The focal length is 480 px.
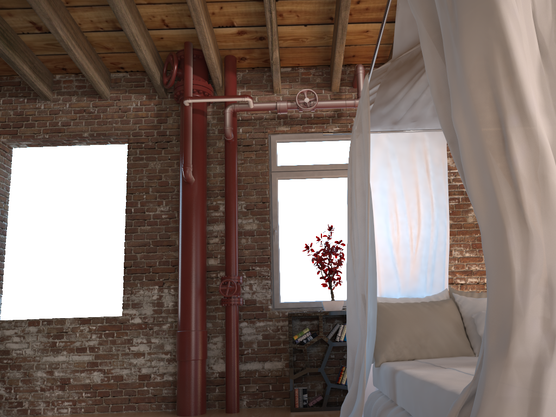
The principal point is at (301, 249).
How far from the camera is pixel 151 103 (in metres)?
4.89

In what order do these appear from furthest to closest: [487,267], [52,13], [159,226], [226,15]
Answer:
[159,226], [226,15], [52,13], [487,267]

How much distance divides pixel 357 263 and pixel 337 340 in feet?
4.46

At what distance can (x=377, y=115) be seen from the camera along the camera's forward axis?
3316 mm

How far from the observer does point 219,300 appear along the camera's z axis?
15.0 feet

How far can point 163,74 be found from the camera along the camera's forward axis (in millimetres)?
4709

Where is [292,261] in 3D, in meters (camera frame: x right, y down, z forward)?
(-0.09, 0.12, 4.71)

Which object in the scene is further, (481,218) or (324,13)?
(324,13)

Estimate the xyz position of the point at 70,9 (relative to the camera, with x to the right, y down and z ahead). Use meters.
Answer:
(-1.95, -2.02, 4.03)

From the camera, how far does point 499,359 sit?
1073mm

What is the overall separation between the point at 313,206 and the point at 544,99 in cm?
363

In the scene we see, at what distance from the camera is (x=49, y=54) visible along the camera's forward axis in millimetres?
4607

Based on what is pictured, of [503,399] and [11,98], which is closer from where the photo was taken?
[503,399]

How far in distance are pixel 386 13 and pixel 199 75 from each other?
9.42 feet

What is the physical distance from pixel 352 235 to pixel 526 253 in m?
2.06

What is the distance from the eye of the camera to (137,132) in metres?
4.84

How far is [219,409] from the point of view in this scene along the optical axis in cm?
439

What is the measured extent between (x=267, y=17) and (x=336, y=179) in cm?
167

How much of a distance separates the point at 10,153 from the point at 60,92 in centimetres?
84

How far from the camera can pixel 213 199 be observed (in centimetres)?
473

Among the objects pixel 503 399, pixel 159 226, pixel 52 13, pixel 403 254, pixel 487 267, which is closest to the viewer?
pixel 503 399

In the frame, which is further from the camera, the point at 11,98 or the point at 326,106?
the point at 11,98

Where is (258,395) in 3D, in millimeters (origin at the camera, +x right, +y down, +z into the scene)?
(-391, 1336, 4410)
